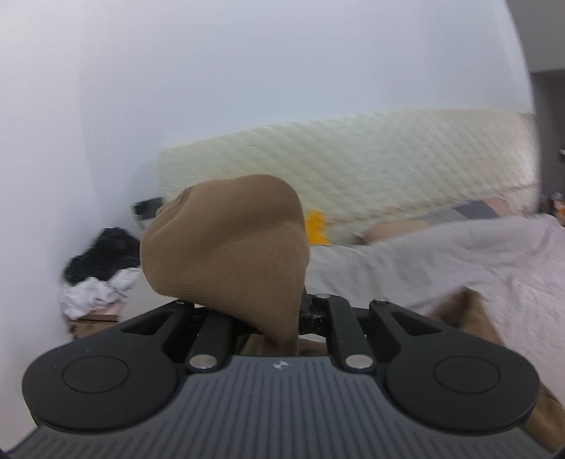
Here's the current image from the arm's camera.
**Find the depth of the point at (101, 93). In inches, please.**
Maybe 35.4 in.

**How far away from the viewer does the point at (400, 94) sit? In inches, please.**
About 35.6 in.

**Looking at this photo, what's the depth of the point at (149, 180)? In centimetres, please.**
I'd say 103.1 cm.

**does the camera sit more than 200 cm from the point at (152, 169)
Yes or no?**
no

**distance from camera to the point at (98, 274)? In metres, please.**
0.843 m.

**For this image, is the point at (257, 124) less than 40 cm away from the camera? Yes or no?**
no

